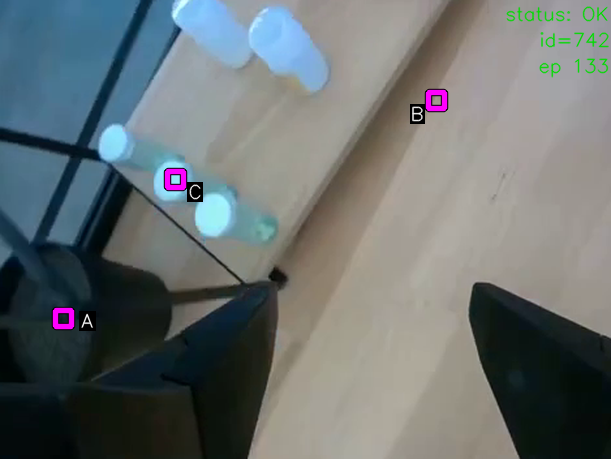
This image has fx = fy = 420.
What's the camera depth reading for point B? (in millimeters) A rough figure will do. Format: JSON {"answer_mm": 319}
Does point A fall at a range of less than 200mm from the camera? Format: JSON {"answer": false}
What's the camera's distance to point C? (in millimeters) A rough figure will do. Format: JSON {"answer_mm": 275}
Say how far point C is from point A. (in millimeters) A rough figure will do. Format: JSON {"answer_mm": 148}
